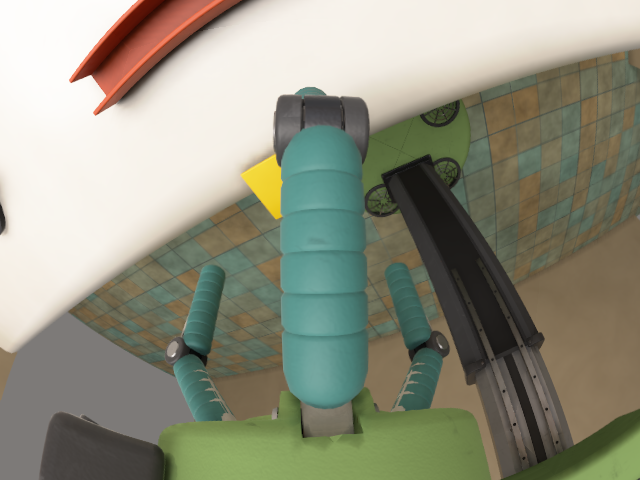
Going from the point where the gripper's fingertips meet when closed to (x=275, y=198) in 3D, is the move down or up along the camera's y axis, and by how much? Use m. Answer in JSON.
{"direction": "up", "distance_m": 0.020}

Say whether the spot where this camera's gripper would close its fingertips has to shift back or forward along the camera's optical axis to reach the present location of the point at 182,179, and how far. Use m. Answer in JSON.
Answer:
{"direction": "forward", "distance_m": 0.028}

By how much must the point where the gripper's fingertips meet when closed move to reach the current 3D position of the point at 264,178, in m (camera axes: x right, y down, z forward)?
(-0.027, -0.031, 0.031)

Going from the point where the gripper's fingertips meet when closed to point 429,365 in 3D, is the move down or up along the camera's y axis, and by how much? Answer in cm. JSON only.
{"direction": "down", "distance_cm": 5.7}

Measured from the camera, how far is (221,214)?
3.959ft

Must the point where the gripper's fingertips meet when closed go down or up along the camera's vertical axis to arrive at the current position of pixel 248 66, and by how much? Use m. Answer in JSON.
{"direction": "up", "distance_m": 0.081}

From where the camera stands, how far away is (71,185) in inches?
5.82

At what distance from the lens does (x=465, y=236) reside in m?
0.568

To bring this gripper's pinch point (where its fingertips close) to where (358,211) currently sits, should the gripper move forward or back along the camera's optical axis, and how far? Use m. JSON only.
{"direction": "back", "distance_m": 0.088}

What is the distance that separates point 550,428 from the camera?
0.818 feet

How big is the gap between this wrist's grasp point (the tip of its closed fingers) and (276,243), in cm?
123.2

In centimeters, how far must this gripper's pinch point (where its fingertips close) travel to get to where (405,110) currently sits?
9.6

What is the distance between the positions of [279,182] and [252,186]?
1.7cm

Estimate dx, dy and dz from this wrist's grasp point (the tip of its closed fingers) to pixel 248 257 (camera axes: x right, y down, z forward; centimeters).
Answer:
(-35.7, 9.4, 126.7)

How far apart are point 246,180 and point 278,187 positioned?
0.020 m

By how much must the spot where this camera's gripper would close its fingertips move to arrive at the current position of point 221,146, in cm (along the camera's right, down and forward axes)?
(-5.0, -4.8, 1.7)

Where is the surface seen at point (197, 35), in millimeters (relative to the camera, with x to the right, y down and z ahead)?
(-60, -101, 104)

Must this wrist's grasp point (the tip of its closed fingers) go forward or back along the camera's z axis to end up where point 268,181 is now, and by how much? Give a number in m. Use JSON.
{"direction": "forward", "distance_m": 0.033}

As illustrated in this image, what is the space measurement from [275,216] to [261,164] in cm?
3.8

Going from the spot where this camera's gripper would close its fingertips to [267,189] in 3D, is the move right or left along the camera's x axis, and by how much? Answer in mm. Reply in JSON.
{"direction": "left", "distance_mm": 26}
